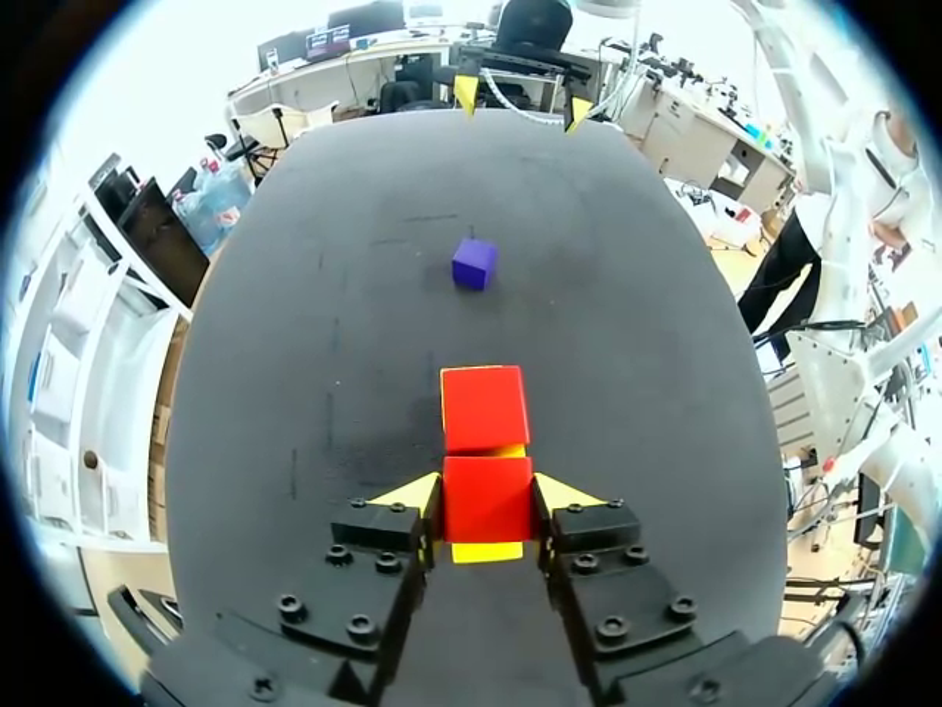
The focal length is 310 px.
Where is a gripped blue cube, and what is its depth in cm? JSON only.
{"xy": [476, 257], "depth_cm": 25.7}
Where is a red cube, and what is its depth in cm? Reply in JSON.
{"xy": [486, 489], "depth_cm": 10.4}
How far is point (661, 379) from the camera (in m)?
0.257
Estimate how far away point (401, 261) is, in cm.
28.8
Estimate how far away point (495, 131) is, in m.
0.420
